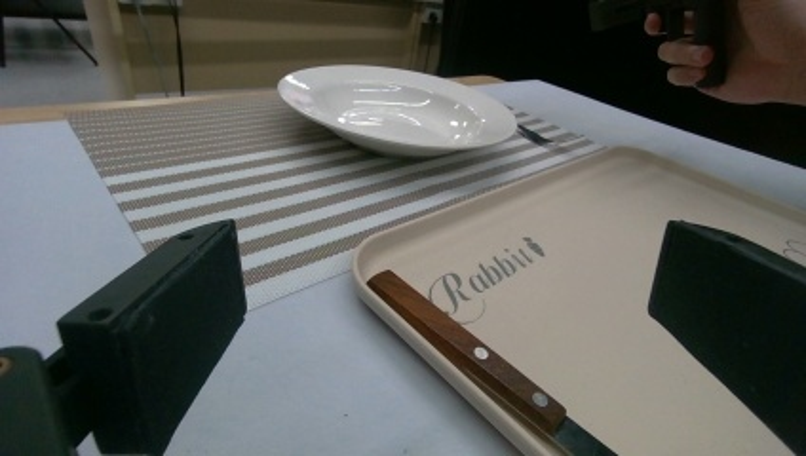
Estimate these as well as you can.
(1) From the image, estimate how long the knife handle at column 493, row 375 really is.
A. 53mm
B. 30mm
C. 16mm
D. 96mm
Solution: D. 96mm
(2) Give me the width of the knife handle at column 493, row 375, please. A rough figure will do.
Solution: 14mm
(3) distance camera the plate at column 403, row 113
A. 878mm
B. 425mm
C. 1815mm
D. 206mm
Solution: B. 425mm
(4) What's farther from the viewpoint: the tray or the knife handle at column 493, row 375?
A. the knife handle
B. the tray
Solution: B. the tray
